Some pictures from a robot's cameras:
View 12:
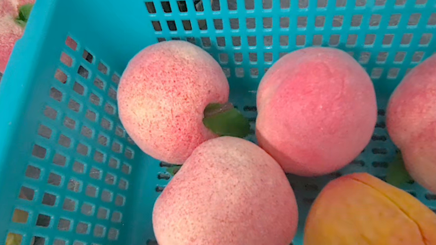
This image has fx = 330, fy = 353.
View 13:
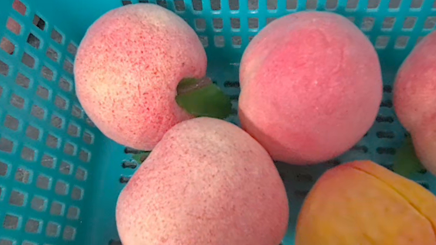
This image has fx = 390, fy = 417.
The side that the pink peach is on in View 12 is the right.
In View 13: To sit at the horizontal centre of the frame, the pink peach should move left.
